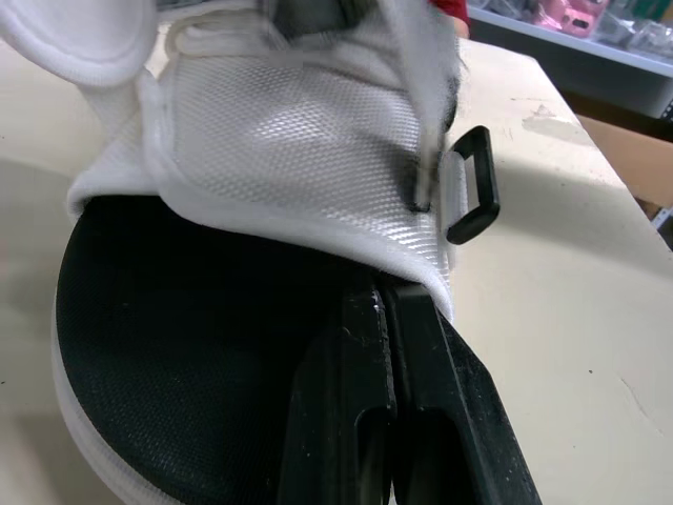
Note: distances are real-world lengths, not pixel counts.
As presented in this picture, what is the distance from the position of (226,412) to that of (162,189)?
0.05 m

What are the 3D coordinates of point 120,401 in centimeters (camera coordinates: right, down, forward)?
(-4.2, 2.9, 8.0)

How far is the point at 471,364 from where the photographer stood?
0.213 feet

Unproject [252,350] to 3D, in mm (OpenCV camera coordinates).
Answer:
(-18, 20, 87)

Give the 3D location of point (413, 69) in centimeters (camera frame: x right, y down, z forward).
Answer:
(1.7, -4.0, 9.1)

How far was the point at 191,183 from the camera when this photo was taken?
0.09 meters

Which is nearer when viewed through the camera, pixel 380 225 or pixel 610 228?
pixel 380 225

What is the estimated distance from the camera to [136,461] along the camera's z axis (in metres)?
0.07

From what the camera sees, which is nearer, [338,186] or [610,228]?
[338,186]

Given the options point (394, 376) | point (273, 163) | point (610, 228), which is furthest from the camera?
point (610, 228)

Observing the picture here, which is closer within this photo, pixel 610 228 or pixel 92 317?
pixel 92 317

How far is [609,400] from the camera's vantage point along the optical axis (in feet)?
0.42

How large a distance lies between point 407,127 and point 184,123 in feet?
0.16

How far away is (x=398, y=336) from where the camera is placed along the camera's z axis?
0.212 feet

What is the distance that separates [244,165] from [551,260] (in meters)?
0.15

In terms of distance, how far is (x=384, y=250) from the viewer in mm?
79

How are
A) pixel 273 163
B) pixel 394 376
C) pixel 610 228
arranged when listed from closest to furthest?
pixel 394 376
pixel 273 163
pixel 610 228

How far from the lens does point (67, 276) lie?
94 millimetres

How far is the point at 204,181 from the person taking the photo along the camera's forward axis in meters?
0.09

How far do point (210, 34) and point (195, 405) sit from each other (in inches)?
3.41

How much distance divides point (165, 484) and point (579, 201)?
25.1cm

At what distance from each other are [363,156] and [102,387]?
2.82 inches

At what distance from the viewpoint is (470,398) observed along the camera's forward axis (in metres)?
0.06
